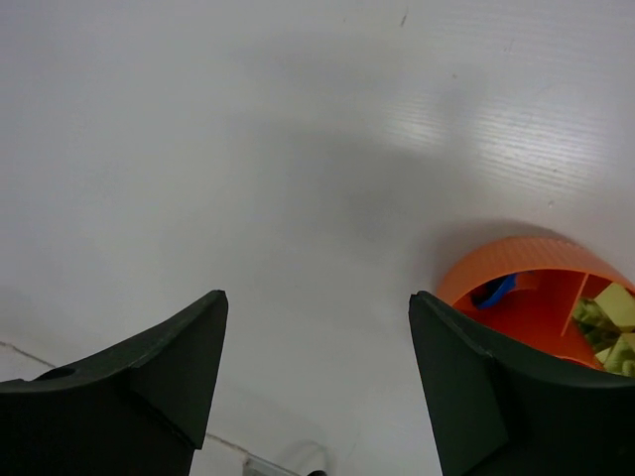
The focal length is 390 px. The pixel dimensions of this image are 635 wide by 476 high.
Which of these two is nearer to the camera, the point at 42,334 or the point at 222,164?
the point at 222,164

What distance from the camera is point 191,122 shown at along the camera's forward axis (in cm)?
36.7

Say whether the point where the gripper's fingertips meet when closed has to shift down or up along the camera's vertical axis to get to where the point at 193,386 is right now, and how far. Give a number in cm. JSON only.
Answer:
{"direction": "down", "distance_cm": 1.9}

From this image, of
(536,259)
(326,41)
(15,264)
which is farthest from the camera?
(15,264)

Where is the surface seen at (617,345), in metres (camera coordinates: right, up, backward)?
(0.180, -0.063, -0.238)

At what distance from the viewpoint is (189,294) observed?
0.426 meters

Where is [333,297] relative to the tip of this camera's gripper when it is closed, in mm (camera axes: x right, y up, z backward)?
(11, -30, -227)

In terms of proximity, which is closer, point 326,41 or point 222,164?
point 326,41

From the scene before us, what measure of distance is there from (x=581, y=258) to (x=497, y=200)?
0.279 ft

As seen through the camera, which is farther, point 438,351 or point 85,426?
point 438,351

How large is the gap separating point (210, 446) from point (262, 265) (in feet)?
0.845

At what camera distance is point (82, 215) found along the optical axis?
43.9cm

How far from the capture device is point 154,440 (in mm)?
84

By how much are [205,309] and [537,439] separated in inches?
3.70

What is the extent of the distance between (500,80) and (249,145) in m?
0.213

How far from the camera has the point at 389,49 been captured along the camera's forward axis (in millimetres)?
301

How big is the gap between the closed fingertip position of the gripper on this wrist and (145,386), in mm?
77

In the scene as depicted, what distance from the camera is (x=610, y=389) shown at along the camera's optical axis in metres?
0.047

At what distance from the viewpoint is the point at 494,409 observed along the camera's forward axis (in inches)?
3.06

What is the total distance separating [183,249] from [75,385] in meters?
0.364

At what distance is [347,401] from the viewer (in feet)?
1.327

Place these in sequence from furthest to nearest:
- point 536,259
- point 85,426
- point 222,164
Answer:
point 222,164 > point 536,259 > point 85,426

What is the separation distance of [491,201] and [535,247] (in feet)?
0.206

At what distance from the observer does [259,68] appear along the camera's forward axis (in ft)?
1.098

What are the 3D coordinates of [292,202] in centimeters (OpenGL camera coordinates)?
(-3.0, 3.7, -36.0)

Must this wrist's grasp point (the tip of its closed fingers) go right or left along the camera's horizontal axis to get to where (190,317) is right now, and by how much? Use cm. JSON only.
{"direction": "left", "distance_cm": 3.6}

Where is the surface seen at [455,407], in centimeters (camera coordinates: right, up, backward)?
(3.4, -4.3, -10.0)
